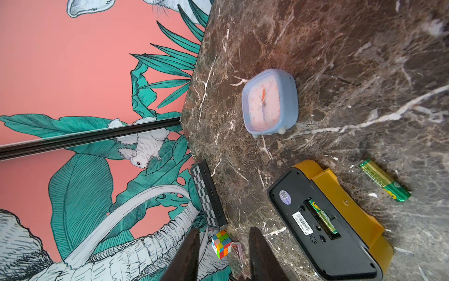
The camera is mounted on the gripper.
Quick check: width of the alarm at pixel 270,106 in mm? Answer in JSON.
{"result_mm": 96}

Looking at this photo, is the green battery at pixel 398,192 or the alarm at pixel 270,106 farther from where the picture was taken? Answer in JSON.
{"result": "alarm"}

